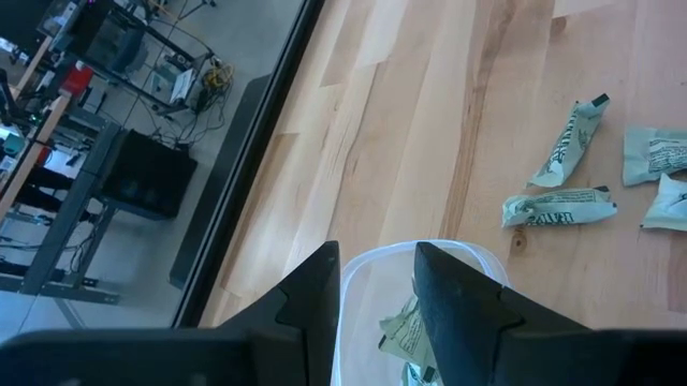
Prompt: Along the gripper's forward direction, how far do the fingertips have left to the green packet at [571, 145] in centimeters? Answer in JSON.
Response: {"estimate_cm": 8.0}

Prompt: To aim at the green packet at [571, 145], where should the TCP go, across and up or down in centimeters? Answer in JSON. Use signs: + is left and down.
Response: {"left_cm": -10.6, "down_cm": -1.9}

